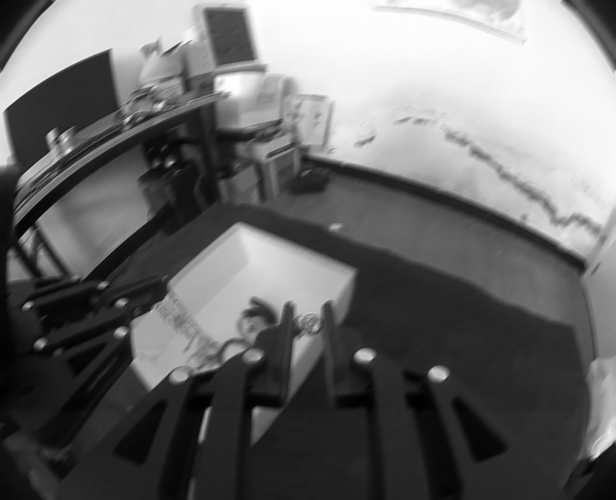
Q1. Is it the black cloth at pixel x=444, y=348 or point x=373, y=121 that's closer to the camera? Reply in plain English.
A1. the black cloth at pixel x=444, y=348

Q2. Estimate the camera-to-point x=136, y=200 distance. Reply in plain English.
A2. It's roughly 114.0 centimeters from the lens.

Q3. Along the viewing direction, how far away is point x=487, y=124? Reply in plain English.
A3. Point x=487, y=124 sits about 94.4 centimeters away.

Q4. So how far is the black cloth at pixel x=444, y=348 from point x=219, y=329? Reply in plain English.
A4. Best guess: 41.0 centimeters.

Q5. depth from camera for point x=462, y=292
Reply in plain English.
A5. That's 43.1 centimeters.

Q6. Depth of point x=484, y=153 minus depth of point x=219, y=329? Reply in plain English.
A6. Approximately 66.1 centimeters.

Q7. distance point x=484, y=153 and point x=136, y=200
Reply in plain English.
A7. It comes to 212.4 centimeters.

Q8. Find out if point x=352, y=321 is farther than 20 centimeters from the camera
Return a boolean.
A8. True

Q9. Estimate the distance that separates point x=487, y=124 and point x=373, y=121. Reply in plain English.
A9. Approximately 74.2 centimeters.

